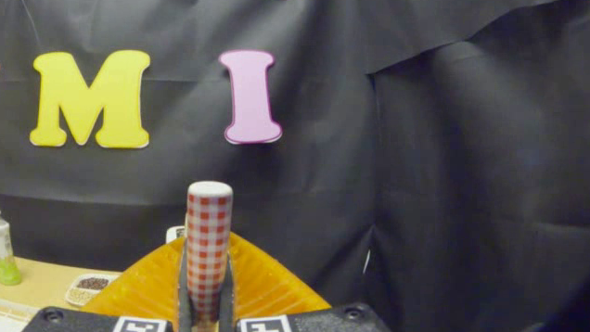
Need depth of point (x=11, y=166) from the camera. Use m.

Looks like 0.530 meters.

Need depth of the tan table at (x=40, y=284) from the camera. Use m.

Looks like 0.423 meters.

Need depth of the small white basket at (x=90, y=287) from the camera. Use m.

Looks like 0.477 meters.

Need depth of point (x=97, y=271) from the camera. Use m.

Looks like 0.611 meters.

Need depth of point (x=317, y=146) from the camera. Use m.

Looks like 0.900 meters.

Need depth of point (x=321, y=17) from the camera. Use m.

Looks like 0.889 meters.

